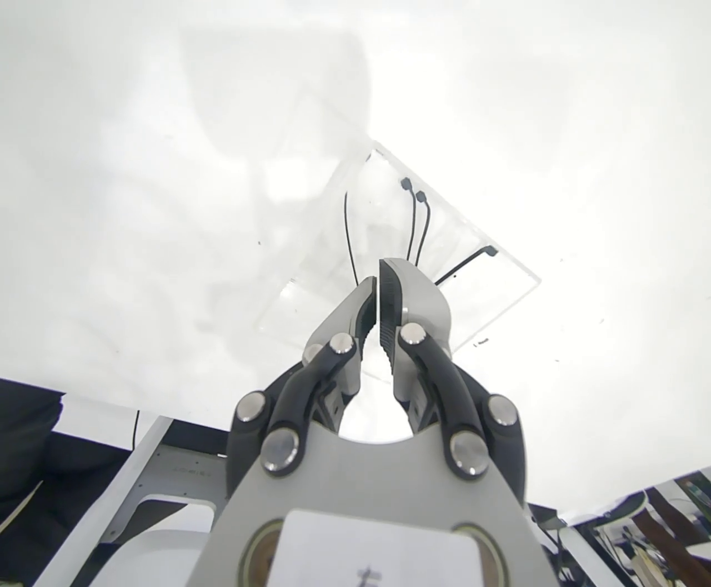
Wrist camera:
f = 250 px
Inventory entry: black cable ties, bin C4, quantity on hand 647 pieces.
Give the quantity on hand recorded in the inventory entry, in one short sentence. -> The quantity on hand is 647 pieces.
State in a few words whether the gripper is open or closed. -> Nearly closed, with a narrow gap
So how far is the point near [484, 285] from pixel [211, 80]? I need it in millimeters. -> 171 mm.
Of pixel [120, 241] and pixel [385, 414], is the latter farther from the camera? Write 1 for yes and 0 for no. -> 1
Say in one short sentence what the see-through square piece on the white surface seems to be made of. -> It seems to be made of clear plastic, such as acrylic.
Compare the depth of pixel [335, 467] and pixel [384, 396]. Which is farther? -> Pixel [384, 396].
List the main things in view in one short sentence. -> A grey and black gripper, a clear flat square piece, several thin black strips that look like cable ties, and a white surface are in view.
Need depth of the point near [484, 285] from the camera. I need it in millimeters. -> 161 mm.
